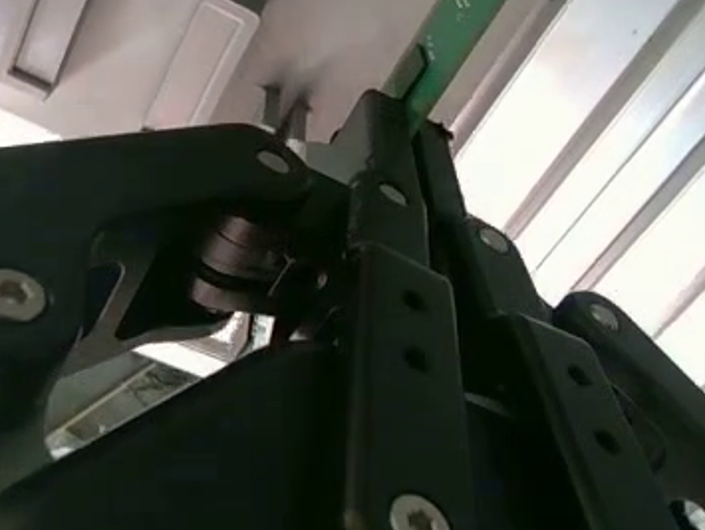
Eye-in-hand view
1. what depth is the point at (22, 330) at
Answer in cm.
7.2
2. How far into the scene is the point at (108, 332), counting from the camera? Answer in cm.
10.2
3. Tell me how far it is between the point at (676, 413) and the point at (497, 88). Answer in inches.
6.6
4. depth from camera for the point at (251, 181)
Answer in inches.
4.4
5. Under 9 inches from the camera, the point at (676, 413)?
Yes
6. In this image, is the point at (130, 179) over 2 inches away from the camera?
Yes
